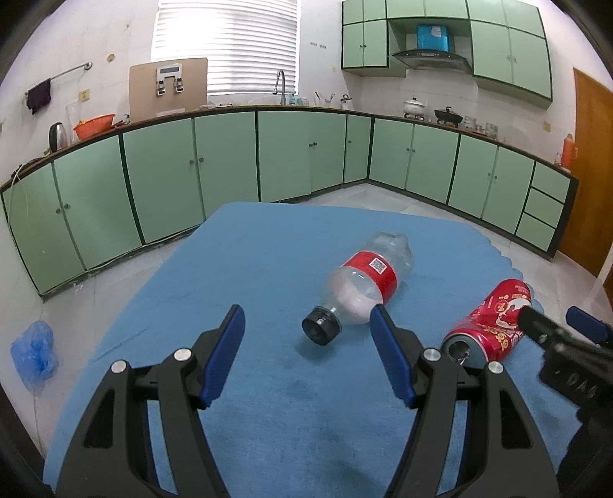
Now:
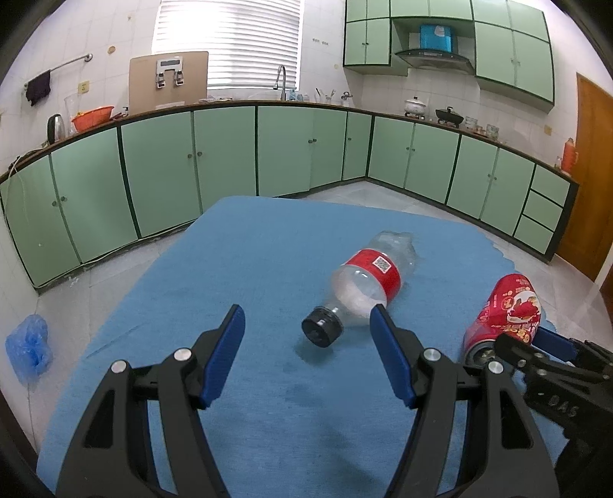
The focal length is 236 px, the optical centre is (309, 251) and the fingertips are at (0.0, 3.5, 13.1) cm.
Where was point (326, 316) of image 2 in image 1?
[325, 315]
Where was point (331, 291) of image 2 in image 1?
[329, 292]
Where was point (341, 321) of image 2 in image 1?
[339, 320]
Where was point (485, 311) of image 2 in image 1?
[478, 310]
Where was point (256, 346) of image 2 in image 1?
[255, 345]
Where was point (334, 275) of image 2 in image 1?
[331, 276]
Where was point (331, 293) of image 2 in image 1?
[330, 293]
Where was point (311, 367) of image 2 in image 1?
[310, 363]
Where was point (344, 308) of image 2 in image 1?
[342, 307]
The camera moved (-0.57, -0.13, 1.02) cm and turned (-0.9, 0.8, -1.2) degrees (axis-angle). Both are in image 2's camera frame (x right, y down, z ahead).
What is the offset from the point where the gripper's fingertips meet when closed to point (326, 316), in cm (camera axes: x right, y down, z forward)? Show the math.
In image 1: (325, 315)
Lens distortion: small
Without the rotation = (325, 315) rotated by (0.9, -0.8, 1.2) degrees = (320, 311)
Shift in x = 320 - 326 = -6 px, too small to triangulate
Estimated depth ≈ 17.5 cm
Right of the camera ≈ 1.3 cm
Down from the camera ≈ 5.0 cm
From the fingertips = (right, down, depth) - fingertips = (1.3, 5.0, 17.5) - (0.0, 3.5, 13.1) = (1.3, 1.5, 4.4) cm
Is that point where the fingertips would close? no
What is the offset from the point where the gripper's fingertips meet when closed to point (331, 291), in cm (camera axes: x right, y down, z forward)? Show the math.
In image 1: (329, 292)
Lens distortion: small
Without the rotation = (329, 292) rotated by (0.9, -0.8, 1.2) degrees = (325, 289)
Shift in x = 325 - 331 = -6 px, too small to triangulate
Estimated depth ≈ 19.9 cm
Right of the camera = (x - centre x) · depth / focal length = (331 - 309) · 19.9 / 236 = 1.9 cm
Down from the camera = (y - centre y) · depth / focal length = (291 - 251) · 19.9 / 236 = 3.4 cm
From the fingertips = (right, down, depth) - fingertips = (1.9, 3.4, 19.9) - (0.0, 3.5, 13.1) = (1.9, -0.1, 6.8) cm
Is that point where the fingertips would close? no
